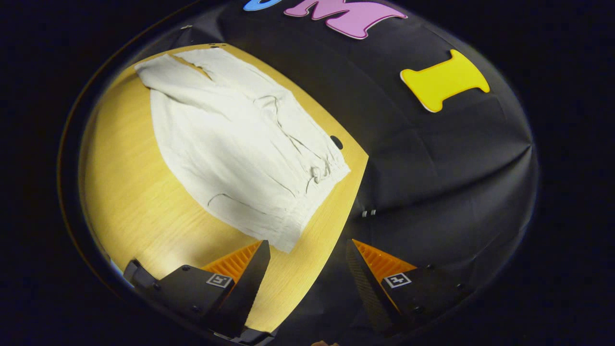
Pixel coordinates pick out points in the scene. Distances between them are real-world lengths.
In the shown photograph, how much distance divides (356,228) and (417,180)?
309 millimetres

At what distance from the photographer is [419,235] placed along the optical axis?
1.103 feet

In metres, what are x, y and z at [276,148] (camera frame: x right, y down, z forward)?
(-0.061, -0.062, 0.291)

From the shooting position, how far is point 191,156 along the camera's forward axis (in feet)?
0.61

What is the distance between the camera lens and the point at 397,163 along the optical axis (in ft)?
1.57

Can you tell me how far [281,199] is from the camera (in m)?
0.25

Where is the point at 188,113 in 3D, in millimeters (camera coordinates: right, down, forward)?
(-231, -139, 202)

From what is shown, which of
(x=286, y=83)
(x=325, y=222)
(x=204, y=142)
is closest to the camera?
(x=204, y=142)

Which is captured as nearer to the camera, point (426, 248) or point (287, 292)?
point (287, 292)

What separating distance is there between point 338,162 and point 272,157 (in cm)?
18.1

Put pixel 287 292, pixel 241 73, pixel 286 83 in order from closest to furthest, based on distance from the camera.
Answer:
1. pixel 287 292
2. pixel 241 73
3. pixel 286 83

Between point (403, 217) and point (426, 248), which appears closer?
point (426, 248)

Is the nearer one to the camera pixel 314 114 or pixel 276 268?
pixel 276 268

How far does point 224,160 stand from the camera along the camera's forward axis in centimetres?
22.2

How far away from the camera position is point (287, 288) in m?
0.17

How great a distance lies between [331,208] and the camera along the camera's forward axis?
1.002ft

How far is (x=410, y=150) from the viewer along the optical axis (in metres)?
0.42

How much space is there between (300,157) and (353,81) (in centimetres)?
32.9

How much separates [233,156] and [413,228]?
0.52 metres

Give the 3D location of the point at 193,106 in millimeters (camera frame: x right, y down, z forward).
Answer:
(-228, -158, 211)

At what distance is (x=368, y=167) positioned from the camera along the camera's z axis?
1.873ft

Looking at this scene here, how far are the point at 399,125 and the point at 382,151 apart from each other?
0.431ft

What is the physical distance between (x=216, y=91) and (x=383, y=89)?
437 mm
